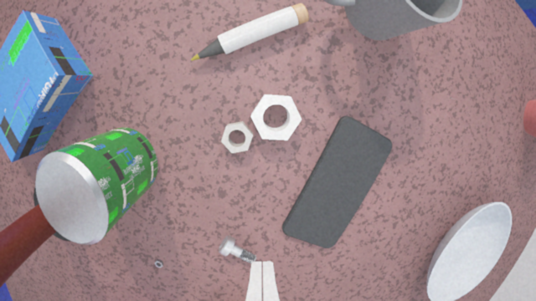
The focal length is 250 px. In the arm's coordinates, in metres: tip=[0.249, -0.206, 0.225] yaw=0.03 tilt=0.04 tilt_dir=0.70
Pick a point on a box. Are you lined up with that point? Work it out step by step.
Box: pixel (37, 83)
Where the gripper would land: (258, 181)
Gap right in the picture ≈ -0.209 m
Gap up in the picture ≈ 0.113 m
Picture right, in the arm's axes = (cos(yaw), sin(yaw)) = (cos(0.03), sin(0.03)) = (1.000, 0.030)
Picture up, in the arm's axes = (-sin(yaw), cos(yaw)) = (-0.030, 1.000)
Move = gap right × picture right + gap up × picture up = -0.209 × (1.000, 0.030) + 0.113 × (-0.030, 1.000) = (-0.212, 0.107) m
Target = tip + move = (0.249, -0.206) + (-0.212, 0.107) = (0.037, -0.099) m
Distance to move = √((-0.212)² + 0.107²) = 0.237 m
Lined up (within 0.02 m)? 0.237 ≥ 0.02, so no
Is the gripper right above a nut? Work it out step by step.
Nut: pixel (233, 145)
Where the gripper would land: (258, 181)
Gap right in the picture ≈ -0.024 m
Gap up in the picture ≈ 0.040 m
Picture right, in the arm's axes = (cos(yaw), sin(yaw)) = (cos(0.03), sin(0.03)) = (1.000, 0.030)
Picture up, in the arm's axes = (-sin(yaw), cos(yaw)) = (-0.030, 1.000)
Move = gap right × picture right + gap up × picture up = -0.024 × (1.000, 0.030) + 0.040 × (-0.030, 1.000) = (-0.025, 0.039) m
Target = tip + move = (0.249, -0.206) + (-0.025, 0.039) = (0.224, -0.167) m
Distance to move = √((-0.025)² + 0.039²) = 0.046 m
Lined up (within 0.02 m)? 0.046 ≥ 0.02, so no
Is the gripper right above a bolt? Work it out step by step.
Bolt: pixel (235, 250)
Where the gripper would land: (258, 181)
Gap right in the picture ≈ -0.026 m
Gap up in the picture ≈ -0.075 m
Picture right, in the arm's axes = (cos(yaw), sin(yaw)) = (cos(0.03), sin(0.03)) = (1.000, 0.030)
Picture up, in the arm's axes = (-sin(yaw), cos(yaw)) = (-0.030, 1.000)
Move = gap right × picture right + gap up × picture up = -0.026 × (1.000, 0.030) + (-0.075) × (-0.030, 1.000) = (-0.024, -0.076) m
Target = tip + move = (0.249, -0.206) + (-0.024, -0.076) = (0.225, -0.282) m
Distance to move = √((-0.024)² + (-0.076)²) = 0.080 m
Lined up (within 0.02 m)? 0.080 ≥ 0.02, so no
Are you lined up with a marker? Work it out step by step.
Marker: pixel (255, 31)
Where the gripper would land: (258, 181)
Gap right in the picture ≈ -0.003 m
Gap up in the picture ≈ 0.143 m
Picture right, in the arm's axes = (cos(yaw), sin(yaw)) = (cos(0.03), sin(0.03)) = (1.000, 0.030)
Picture up, in the arm's axes = (-sin(yaw), cos(yaw)) = (-0.030, 1.000)
Move = gap right × picture right + gap up × picture up = -0.003 × (1.000, 0.030) + 0.143 × (-0.030, 1.000) = (-0.007, 0.143) m
Target = tip + move = (0.249, -0.206) + (-0.007, 0.143) = (0.242, -0.063) m
Distance to move = √((-0.007)² + 0.143²) = 0.143 m
Lined up (within 0.02 m)? 0.143 ≥ 0.02, so no
